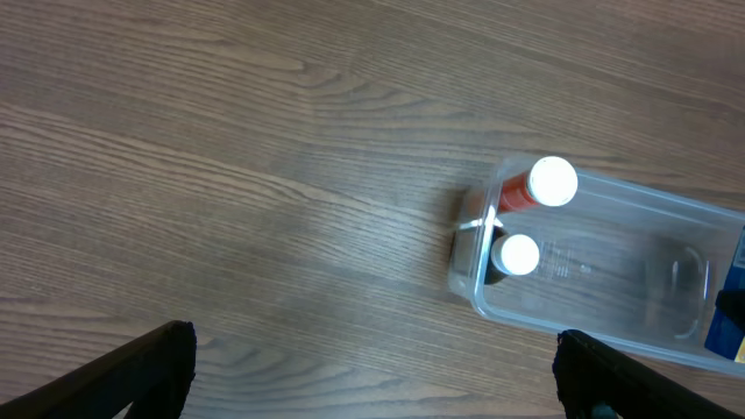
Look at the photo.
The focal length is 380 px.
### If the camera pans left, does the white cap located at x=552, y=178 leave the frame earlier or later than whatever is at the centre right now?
Earlier

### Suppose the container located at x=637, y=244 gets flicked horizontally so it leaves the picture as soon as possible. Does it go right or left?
Right

